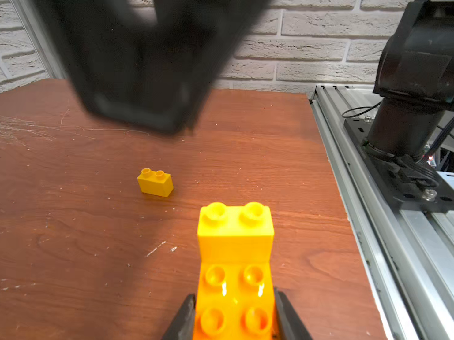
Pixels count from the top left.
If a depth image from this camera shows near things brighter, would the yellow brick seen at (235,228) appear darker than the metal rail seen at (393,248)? no
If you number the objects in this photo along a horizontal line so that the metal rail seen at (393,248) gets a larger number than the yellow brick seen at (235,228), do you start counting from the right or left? left
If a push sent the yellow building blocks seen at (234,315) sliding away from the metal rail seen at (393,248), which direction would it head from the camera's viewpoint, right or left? left
